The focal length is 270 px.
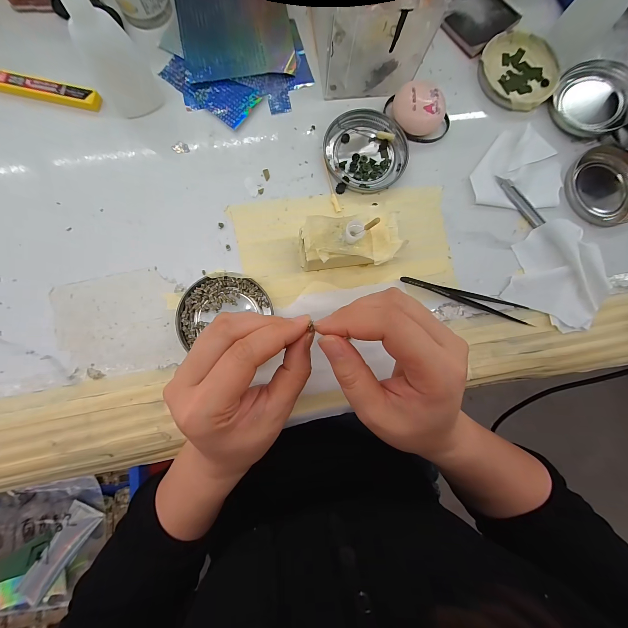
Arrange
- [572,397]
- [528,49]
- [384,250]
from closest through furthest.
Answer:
[384,250] < [528,49] < [572,397]

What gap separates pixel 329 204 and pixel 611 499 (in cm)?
144.0

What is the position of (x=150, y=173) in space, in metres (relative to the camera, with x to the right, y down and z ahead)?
(-0.150, -0.129, 0.247)

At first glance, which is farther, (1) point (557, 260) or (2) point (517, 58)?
(2) point (517, 58)

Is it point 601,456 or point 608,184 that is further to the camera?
point 601,456

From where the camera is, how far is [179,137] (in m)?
0.252

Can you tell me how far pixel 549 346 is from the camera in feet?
0.808

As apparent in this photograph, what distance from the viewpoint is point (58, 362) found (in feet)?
0.744

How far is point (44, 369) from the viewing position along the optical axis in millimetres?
225

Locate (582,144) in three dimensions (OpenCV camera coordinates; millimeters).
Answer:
(275, -174, 275)

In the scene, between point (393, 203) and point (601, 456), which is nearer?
point (393, 203)

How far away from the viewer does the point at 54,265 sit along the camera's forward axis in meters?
0.234

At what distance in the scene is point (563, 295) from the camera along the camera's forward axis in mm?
246

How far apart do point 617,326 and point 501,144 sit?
0.662ft

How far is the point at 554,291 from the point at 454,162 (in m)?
0.155

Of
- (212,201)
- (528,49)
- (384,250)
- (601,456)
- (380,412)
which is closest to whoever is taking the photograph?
(380,412)

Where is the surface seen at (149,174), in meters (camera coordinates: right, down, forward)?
(-0.151, -0.128, 0.247)

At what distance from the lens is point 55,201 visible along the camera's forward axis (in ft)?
0.778

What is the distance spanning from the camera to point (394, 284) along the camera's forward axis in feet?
0.818

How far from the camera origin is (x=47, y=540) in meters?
0.450

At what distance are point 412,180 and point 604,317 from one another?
0.220 meters

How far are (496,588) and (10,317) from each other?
1.296 feet

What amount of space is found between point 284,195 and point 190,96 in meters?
0.130
